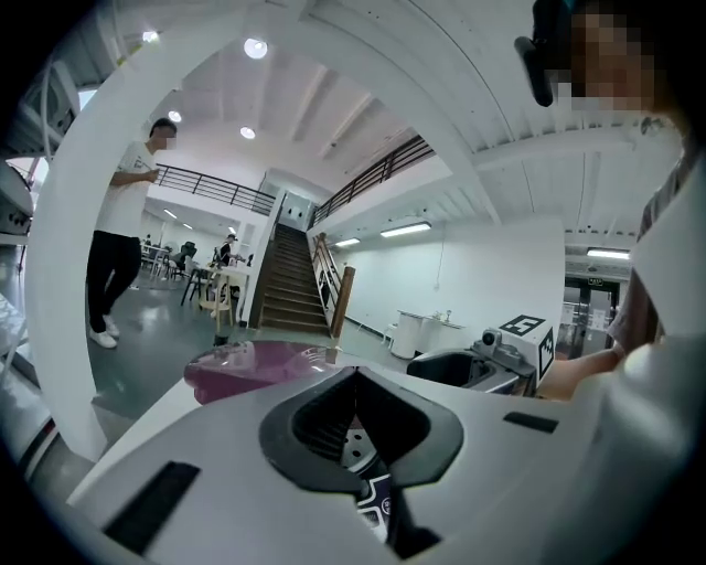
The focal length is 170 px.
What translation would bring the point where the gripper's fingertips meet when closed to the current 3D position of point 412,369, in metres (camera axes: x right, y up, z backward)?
(0.066, -0.050, -0.078)

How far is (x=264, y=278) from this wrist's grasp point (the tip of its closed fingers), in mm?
2476

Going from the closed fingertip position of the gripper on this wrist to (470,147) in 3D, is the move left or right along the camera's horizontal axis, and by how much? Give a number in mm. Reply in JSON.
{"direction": "right", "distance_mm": 1248}

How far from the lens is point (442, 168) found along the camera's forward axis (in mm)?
1593

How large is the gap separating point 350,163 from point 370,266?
16.832 ft

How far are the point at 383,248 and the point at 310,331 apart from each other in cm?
273.7

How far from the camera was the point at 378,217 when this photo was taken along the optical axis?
3.280 meters

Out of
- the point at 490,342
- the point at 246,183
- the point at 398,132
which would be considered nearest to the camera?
the point at 490,342

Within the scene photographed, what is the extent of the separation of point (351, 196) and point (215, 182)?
197.93 inches

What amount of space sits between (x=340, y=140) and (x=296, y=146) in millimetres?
1942

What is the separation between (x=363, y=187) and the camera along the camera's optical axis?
3501mm

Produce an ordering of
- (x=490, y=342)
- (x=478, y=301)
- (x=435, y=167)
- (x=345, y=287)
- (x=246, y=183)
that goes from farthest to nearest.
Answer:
(x=246, y=183) > (x=345, y=287) > (x=478, y=301) > (x=435, y=167) > (x=490, y=342)

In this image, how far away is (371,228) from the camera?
4161 mm

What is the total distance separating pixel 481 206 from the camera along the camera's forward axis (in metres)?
2.084

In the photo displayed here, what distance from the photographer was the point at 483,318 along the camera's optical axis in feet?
6.699

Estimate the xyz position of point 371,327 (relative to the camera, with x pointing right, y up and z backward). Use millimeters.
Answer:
(463, -1022, -4007)

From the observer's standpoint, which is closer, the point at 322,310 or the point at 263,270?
the point at 263,270

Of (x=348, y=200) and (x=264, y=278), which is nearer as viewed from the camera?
(x=264, y=278)

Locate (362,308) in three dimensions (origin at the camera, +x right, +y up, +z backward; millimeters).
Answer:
(270, -613, -4436)

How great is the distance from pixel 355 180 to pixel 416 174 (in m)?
2.392

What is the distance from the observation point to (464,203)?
218.3 cm

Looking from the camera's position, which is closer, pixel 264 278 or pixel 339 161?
pixel 264 278

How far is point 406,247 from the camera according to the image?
3580 millimetres

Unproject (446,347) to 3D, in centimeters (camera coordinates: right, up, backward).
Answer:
(128.0, -83.8, -202.4)

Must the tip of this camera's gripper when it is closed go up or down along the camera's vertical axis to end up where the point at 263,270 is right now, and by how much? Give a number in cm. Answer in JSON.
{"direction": "up", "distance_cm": 26.4}

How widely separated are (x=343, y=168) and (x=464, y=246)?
22.135 ft

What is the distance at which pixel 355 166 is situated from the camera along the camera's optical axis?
6.259 metres
